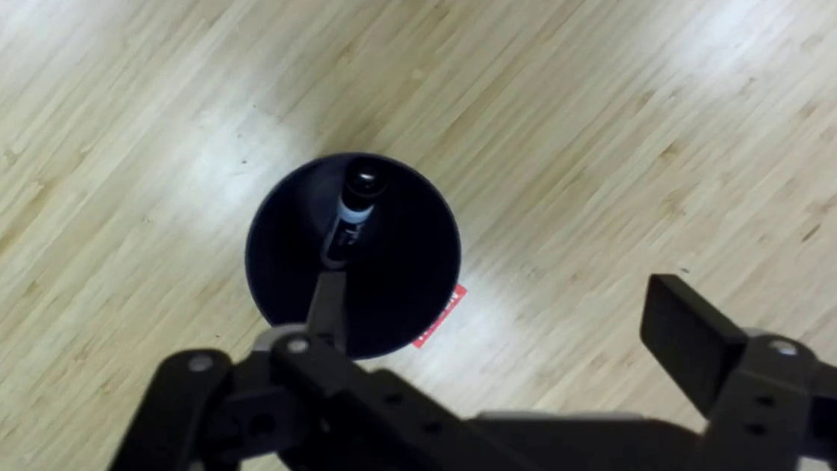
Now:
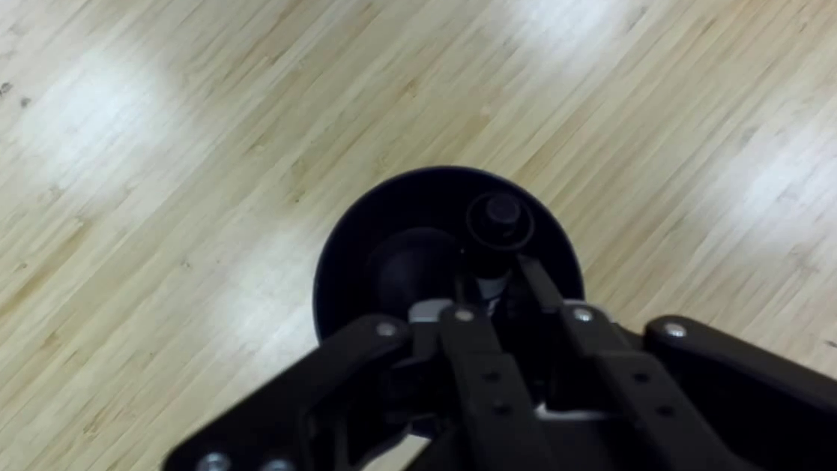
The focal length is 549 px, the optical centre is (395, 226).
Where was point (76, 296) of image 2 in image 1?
[49, 250]
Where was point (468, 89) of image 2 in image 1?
[402, 54]
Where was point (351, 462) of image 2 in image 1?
on the gripper
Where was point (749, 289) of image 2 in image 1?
[629, 229]
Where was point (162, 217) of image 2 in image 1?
[119, 178]
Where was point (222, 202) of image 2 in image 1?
[175, 163]
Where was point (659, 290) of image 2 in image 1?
[557, 232]
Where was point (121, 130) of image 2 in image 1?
[66, 94]
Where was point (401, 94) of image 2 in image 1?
[338, 59]
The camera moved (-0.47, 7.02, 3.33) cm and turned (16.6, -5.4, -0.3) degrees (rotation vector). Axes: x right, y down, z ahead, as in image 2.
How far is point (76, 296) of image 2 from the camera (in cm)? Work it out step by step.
In image 1: (49, 250)
Lens distortion: small
With the camera's turn undone = (49, 250) rotated by (-16.6, 5.4, 0.3) degrees = (101, 409)
Disparity in y = 409 - 296 = 113 px
Pixels from centre = 409 - 226 = 183 px
Depth = (focal length · move down - pixels from centre · move ahead) / disparity = (549 · 7.02 - 183 · 3.33) / 113 = (3853.98 - 609.39) / 113 = 3244.59 / 113 = 28.7 cm
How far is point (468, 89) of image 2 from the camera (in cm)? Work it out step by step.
In image 1: (402, 54)
Lens distortion: small
With the camera's turn undone = (402, 54) rotated by (-16.6, 5.4, 0.3) degrees = (453, 218)
Disparity in y = 218 - 89 = 129 px
Pixels from centre = 218 - 226 = -8 px
Depth = (focal length · move down - pixels from centre · move ahead) / disparity = (549 · 7.02 - (-8) · 3.33) / 129 = (3853.98 - (-26.64)) / 129 = 3880.62 / 129 = 30.1 cm
